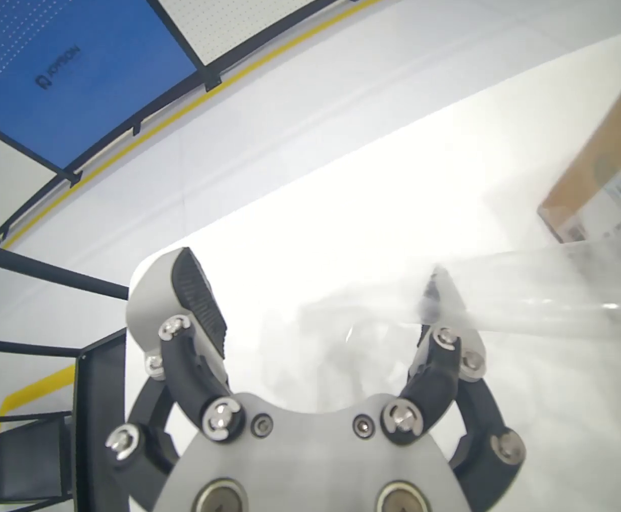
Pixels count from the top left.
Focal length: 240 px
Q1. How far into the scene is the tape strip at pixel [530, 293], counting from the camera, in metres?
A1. Maybe 0.151 meters.

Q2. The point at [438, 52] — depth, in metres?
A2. The point at [438, 52] sits about 1.175 meters away.

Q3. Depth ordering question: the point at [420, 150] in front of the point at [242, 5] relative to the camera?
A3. yes

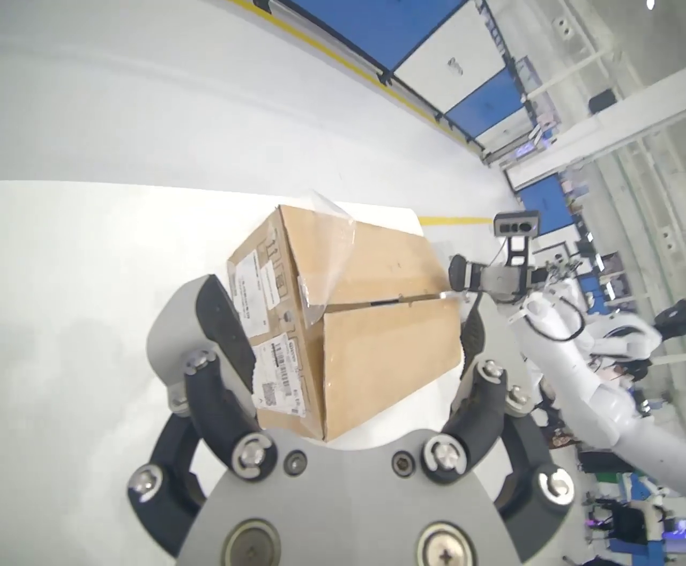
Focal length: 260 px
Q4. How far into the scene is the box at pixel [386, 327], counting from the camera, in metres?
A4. Maybe 0.302 meters.

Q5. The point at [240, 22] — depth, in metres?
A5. The point at [240, 22] sits about 1.497 meters away.

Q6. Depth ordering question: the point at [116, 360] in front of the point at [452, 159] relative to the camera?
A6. yes

